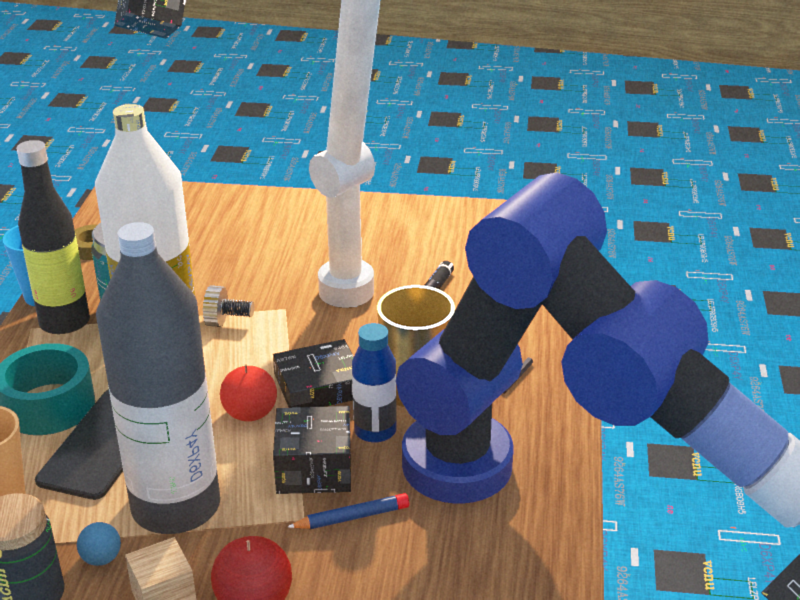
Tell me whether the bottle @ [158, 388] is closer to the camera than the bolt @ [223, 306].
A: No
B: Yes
B
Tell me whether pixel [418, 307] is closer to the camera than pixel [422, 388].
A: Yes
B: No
B
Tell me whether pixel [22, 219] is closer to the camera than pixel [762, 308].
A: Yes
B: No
A
